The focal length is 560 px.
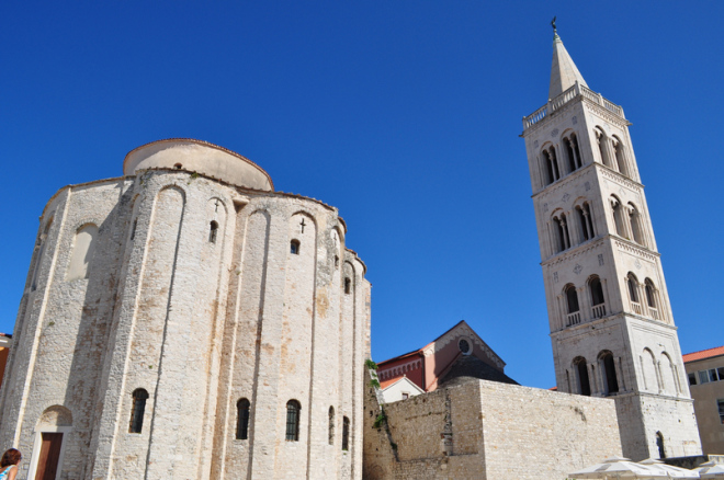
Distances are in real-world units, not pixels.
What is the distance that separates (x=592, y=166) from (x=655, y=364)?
40.6ft

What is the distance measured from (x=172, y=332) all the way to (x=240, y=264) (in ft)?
14.4

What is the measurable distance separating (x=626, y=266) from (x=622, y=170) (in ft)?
28.5

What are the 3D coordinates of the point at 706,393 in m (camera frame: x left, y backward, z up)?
(-22.40, -36.53, -10.01)

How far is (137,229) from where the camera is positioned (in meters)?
21.9

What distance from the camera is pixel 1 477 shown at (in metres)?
7.44

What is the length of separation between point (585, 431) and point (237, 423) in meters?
14.9

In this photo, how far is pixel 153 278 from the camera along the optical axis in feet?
69.2

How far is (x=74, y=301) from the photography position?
22.1 m

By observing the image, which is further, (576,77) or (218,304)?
(576,77)

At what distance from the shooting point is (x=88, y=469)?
1875cm

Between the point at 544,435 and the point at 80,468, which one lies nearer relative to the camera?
the point at 80,468

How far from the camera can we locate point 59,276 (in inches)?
900

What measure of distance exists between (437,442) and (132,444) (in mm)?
11603

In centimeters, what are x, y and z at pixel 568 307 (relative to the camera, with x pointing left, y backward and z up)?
(-1273, -3462, -415)

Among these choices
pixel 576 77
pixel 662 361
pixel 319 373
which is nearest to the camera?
pixel 319 373

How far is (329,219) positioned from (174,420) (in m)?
10.9

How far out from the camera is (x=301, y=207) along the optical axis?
82.3ft

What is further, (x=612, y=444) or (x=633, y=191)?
(x=633, y=191)

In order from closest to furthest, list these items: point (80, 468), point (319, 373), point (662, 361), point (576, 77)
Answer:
point (80, 468), point (319, 373), point (662, 361), point (576, 77)

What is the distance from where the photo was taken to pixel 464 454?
21750 mm

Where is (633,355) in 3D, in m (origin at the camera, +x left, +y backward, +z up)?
(-14.44, -29.92, -6.15)

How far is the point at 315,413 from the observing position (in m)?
22.1
